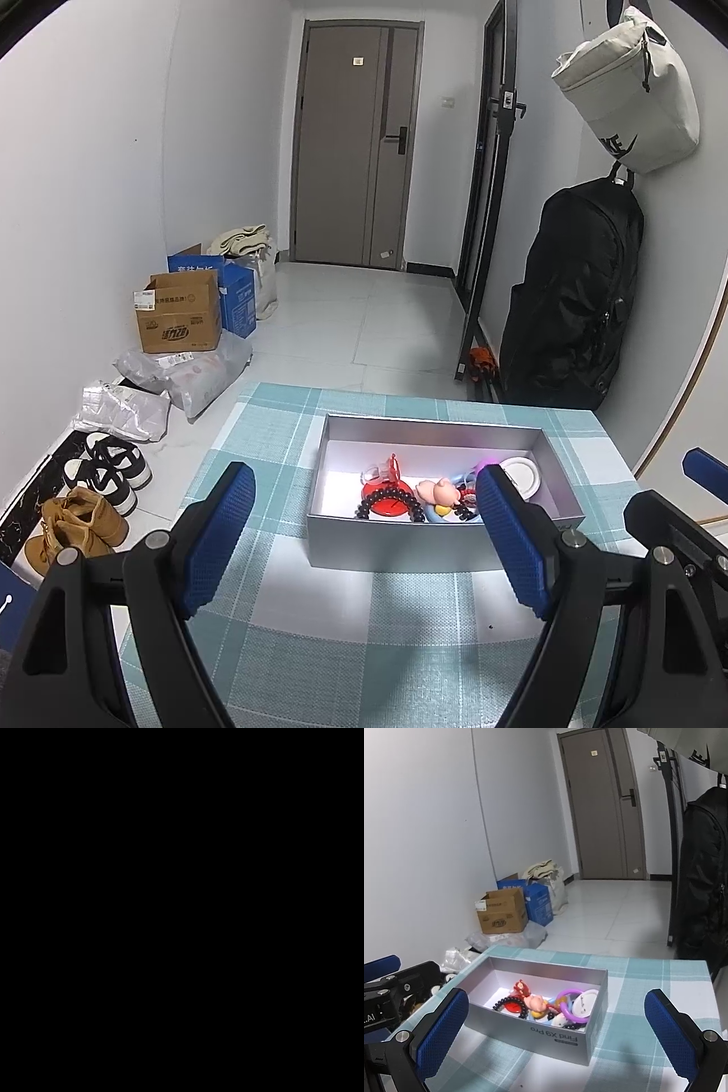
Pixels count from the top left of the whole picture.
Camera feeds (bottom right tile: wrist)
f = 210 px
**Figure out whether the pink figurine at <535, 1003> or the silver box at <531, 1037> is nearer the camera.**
The silver box.

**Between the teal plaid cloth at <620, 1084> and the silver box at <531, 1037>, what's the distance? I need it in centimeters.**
Approximately 10.4 cm.

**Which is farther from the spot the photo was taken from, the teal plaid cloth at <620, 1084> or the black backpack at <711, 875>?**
The black backpack.

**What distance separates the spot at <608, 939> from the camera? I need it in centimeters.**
Approximately 120.6 cm.

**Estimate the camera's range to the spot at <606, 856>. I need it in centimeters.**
Approximately 238.5 cm.

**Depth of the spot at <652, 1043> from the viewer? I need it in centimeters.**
Approximately 17.7 cm.

